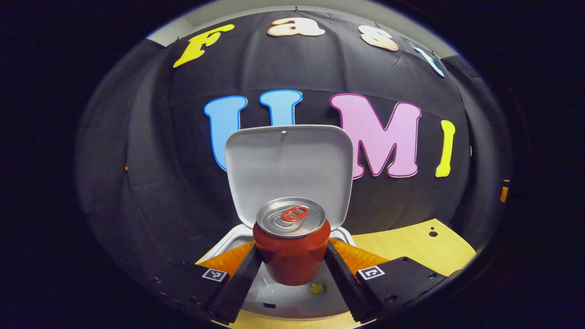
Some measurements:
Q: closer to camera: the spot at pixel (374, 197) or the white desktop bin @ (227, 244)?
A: the white desktop bin @ (227, 244)
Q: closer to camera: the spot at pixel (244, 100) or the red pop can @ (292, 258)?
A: the red pop can @ (292, 258)
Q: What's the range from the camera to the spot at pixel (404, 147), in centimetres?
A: approx. 39.9 cm
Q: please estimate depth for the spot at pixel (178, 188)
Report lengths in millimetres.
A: approx. 533 mm
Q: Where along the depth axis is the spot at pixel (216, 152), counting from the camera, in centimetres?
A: approx. 45.9 cm
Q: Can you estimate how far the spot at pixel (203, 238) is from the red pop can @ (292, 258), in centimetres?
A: approx. 83.1 cm
